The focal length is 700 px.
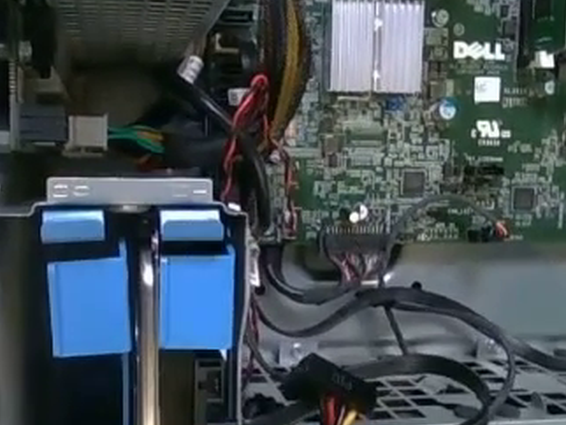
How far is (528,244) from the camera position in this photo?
0.38m

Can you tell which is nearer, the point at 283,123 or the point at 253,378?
the point at 283,123

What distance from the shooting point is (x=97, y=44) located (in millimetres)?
265

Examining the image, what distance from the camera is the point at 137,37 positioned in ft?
0.84

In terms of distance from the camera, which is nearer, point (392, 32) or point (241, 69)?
point (241, 69)

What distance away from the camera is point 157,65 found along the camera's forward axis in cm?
31.4

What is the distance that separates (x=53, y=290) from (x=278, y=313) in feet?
0.60

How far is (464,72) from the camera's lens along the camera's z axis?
0.35m

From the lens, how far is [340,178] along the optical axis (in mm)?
341

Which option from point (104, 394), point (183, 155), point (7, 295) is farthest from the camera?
point (104, 394)

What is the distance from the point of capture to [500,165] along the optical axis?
14.22 inches

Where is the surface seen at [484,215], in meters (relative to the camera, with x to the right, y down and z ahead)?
(0.094, 0.002, 0.345)

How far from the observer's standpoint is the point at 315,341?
0.36 m

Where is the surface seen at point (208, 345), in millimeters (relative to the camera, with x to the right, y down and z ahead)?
(-21, 37, 191)

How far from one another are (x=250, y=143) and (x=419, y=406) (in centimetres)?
13.3

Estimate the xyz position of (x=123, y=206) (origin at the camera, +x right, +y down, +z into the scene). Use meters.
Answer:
(-0.043, -0.002, 0.183)

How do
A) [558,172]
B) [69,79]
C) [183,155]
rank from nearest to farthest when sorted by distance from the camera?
[183,155] → [69,79] → [558,172]

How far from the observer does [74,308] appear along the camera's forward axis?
181 mm

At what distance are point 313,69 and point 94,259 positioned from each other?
0.18 meters

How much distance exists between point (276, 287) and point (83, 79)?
13.3 centimetres

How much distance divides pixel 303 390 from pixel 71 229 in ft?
0.27

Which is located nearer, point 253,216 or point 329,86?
point 253,216

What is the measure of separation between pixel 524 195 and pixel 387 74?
0.314ft
